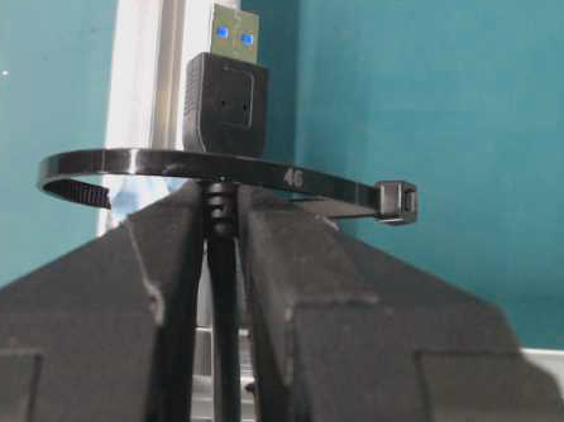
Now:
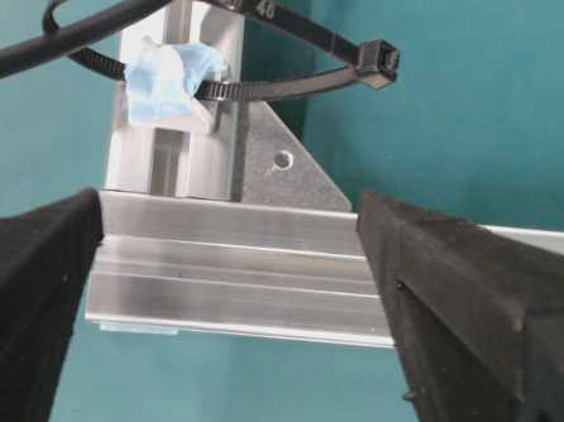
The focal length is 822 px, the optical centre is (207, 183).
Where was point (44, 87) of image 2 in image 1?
[18, 196]
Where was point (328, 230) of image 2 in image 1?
hidden
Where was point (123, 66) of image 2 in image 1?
[106, 190]
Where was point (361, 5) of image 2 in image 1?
[345, 103]
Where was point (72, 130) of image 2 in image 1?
[48, 242]
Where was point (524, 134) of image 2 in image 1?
[514, 235]
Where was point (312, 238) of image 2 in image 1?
hidden
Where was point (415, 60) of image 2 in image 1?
[402, 159]
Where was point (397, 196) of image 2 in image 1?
hidden
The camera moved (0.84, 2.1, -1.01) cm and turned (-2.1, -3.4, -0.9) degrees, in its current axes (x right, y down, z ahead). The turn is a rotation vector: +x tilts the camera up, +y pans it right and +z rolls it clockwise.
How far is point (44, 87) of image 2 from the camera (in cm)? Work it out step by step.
Match in image 1: (18, 196)
Lens distortion: small
With the camera's turn undone = (18, 196) rotated by (2.1, 3.4, 0.9) degrees = (69, 163)
Parallax in y = 163 - 87 = 76 px
Pixels from centre = 163 - 183 = -20 px
Depth = (focal length * move down - pixels from centre * move ahead) / parallax = (822 * 2.1 - (-20) * (-1.01)) / 76 = (1726.2 - 20.2) / 76 = 1706 / 76 = 22.4 cm
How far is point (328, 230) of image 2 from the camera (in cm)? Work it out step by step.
Match in image 1: hidden, so can't triangulate
Depth ~ 18.9 cm
